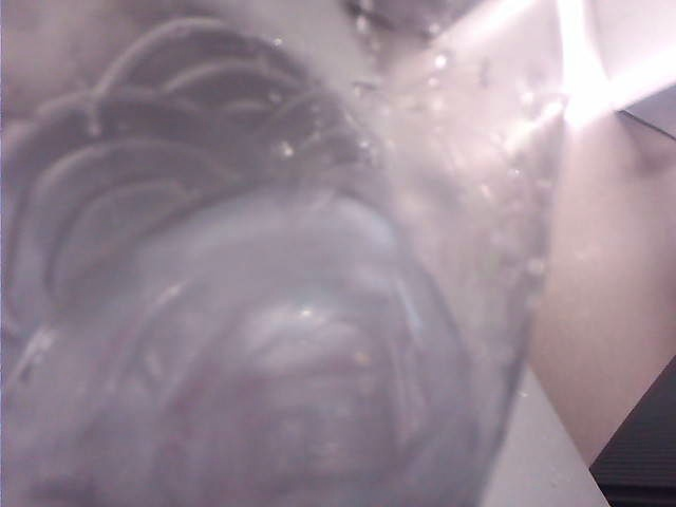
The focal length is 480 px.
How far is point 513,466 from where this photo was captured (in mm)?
336

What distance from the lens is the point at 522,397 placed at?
37.3 centimetres
